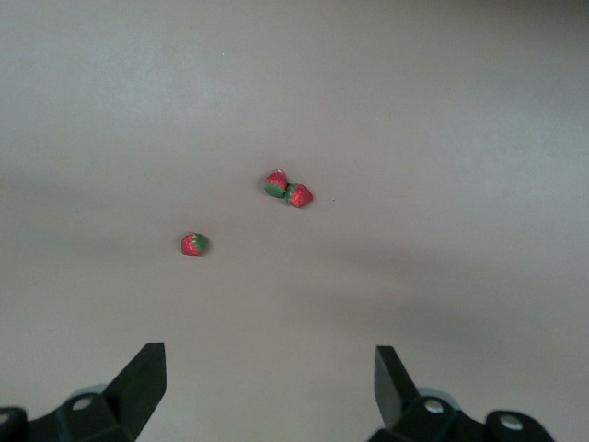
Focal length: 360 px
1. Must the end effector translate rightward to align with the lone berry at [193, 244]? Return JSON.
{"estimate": false}
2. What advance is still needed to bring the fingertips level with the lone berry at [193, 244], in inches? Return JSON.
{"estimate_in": 13.1}
